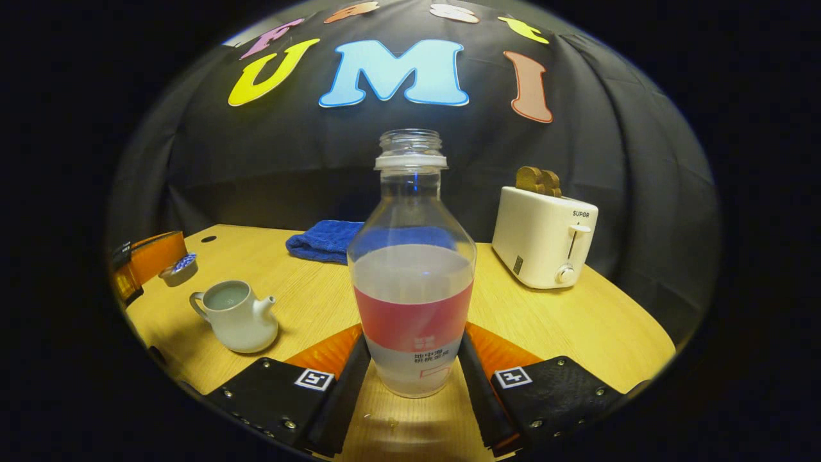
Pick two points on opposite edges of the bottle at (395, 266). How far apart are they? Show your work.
Physical span: about 5.3 cm
Endpoints: (351, 276), (475, 248)
Apparent span = sqrt((475 - 351)^2 + (276 - 248)^2) = 127 px
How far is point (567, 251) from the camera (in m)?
0.229
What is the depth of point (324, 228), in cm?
40.7
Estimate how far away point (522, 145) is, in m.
0.401
